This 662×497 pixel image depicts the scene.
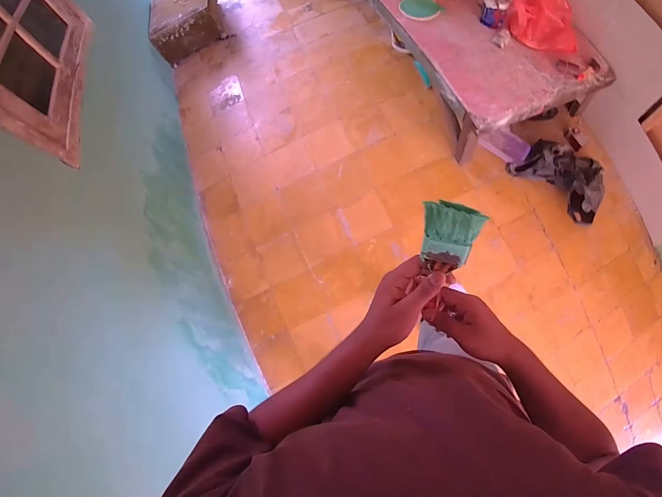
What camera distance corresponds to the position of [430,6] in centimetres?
124.0

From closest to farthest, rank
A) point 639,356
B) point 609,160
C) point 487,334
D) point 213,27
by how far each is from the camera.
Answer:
point 487,334
point 639,356
point 609,160
point 213,27

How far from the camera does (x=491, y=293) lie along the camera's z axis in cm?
134.7

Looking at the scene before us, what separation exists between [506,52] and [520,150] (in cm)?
46.0

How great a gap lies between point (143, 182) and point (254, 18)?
58.41 inches

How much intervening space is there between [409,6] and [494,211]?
100.2 centimetres

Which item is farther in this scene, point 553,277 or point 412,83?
point 412,83

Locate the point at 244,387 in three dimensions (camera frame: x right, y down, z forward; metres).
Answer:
(-0.349, 0.529, 1.262)

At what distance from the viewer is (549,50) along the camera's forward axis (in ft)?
3.57

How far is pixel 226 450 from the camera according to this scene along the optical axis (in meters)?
0.31

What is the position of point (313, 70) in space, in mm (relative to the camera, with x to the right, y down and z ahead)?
(-131, -972, 1764)

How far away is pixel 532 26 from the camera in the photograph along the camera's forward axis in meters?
1.06

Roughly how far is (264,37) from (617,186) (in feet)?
7.25

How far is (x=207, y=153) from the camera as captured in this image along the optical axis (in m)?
1.79

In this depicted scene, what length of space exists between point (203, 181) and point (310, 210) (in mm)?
631

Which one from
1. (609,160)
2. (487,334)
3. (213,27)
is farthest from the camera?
(213,27)

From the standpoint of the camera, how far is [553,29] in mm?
1056

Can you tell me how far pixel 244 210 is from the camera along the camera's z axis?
165.9 cm

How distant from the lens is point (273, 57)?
5.991ft

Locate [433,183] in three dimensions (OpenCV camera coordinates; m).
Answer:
(0.444, -0.284, 1.471)

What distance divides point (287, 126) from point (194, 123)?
0.60m

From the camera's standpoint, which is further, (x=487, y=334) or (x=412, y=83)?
(x=412, y=83)

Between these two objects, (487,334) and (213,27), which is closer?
(487,334)
